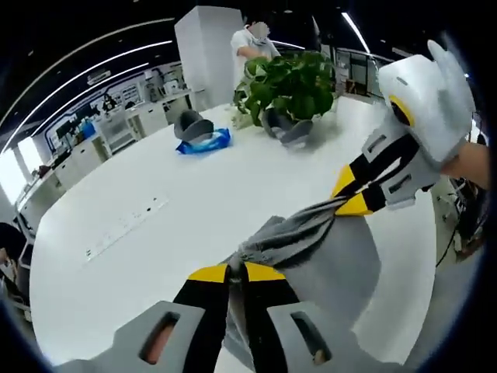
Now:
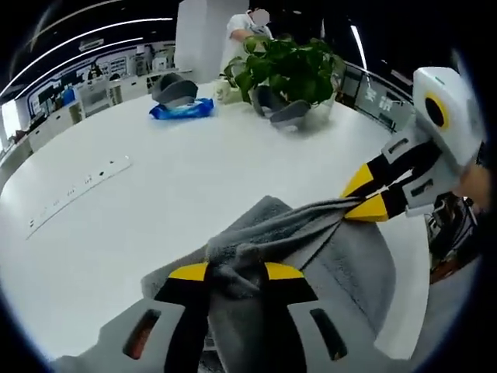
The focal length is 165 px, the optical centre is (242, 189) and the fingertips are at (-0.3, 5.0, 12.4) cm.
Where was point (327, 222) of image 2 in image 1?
[316, 223]
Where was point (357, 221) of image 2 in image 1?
[348, 216]
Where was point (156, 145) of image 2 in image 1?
[189, 181]
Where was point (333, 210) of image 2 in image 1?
[321, 211]
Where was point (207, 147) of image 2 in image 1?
[231, 177]
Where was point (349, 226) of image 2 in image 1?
[340, 221]
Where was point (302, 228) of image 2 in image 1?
[296, 231]
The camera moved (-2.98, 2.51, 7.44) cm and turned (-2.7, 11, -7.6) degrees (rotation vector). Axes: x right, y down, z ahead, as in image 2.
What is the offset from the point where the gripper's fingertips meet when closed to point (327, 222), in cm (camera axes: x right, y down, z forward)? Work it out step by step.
Match in image 1: (316, 223)
Lens distortion: significant, but it mostly cancels in the depth
With the camera's turn undone = (316, 223) rotated by (2.7, -11, 7.6) degrees = (276, 220)
Disparity in x = 276 − 327 = -51 px
Pixels from centre = 276 − 242 = 34 px
Depth = (focal length × move right − pixels from centre × move ahead) ÷ disparity = (165 × (-2.98) − 34 × 7.44) ÷ (-51) = (-491.7 − 252.96) ÷ (-51) = -744.66 ÷ (-51) = 14.6 cm
Right of the camera ≈ 8.4 cm
Down from the camera ≈ 3.3 cm
Offset = (right, down, depth) − fingertips = (8.4, 3.3, 14.6) − (-0.3, 5.0, 12.4) = (8.7, -1.7, 2.2) cm
Between the fingers? no
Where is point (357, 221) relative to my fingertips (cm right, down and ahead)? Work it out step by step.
Match in image 1: (348, 216)
Lens distortion: too large to triangulate
Depth ≈ 14.0 cm
Right of the camera ≈ 12.1 cm
Down from the camera ≈ 3.4 cm
Offset = (right, down, depth) − fingertips = (12.1, 3.4, 14.0) − (-0.3, 5.0, 12.4) = (12.4, -1.6, 1.6) cm
Between the fingers? no
